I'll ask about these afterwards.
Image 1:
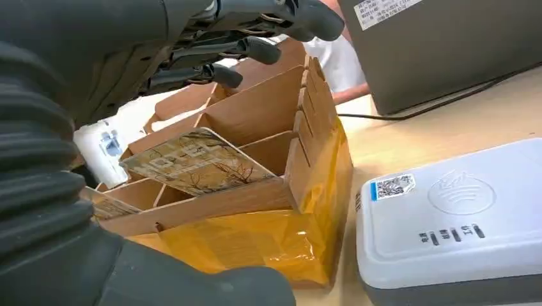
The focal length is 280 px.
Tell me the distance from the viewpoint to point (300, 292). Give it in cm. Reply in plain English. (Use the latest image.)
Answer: It's roughly 16.2 cm from the lens.
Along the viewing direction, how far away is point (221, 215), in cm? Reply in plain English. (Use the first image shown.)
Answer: Depth: 15.5 cm.
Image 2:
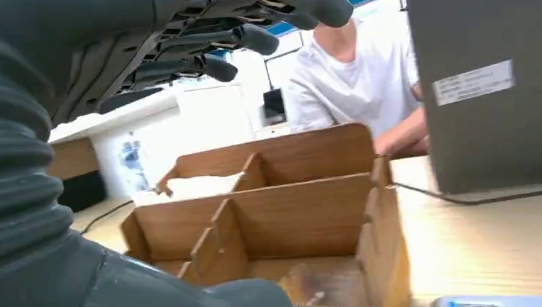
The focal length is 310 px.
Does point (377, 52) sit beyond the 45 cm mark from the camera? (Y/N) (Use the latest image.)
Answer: Y
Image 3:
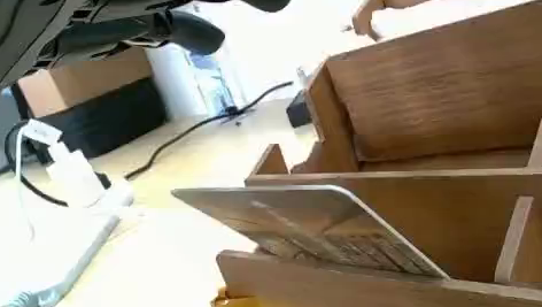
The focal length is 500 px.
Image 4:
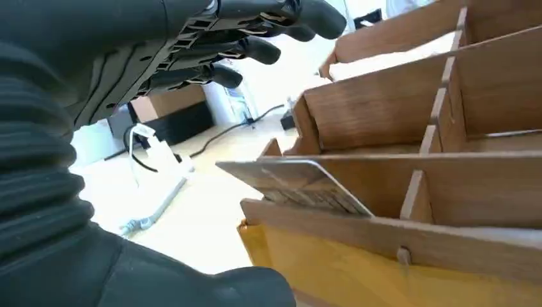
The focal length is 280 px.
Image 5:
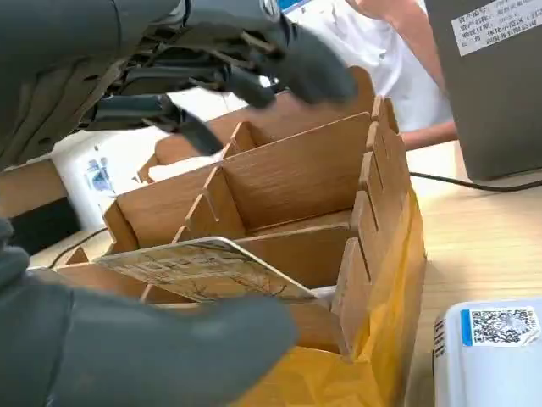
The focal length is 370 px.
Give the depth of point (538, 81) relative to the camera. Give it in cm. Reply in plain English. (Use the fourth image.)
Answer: Roughly 15.4 cm.
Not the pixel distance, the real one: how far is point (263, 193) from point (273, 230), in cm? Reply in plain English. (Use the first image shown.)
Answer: About 2.4 cm.
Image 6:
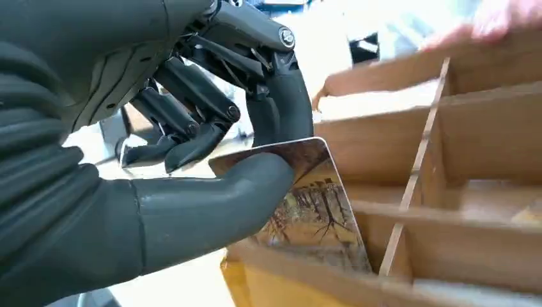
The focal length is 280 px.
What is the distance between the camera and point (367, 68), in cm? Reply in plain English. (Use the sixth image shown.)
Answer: 26.6 cm or so.
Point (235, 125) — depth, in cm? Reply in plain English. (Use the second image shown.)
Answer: Depth: 72.6 cm.
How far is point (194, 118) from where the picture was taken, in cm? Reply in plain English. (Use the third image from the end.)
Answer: Looks like 110.4 cm.
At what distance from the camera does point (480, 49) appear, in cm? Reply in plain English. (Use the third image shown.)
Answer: It's roughly 20.5 cm from the lens.
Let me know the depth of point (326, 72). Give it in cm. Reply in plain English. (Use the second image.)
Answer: 82.3 cm, roughly.
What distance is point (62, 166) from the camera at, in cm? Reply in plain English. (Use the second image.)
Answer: 100.4 cm or so.
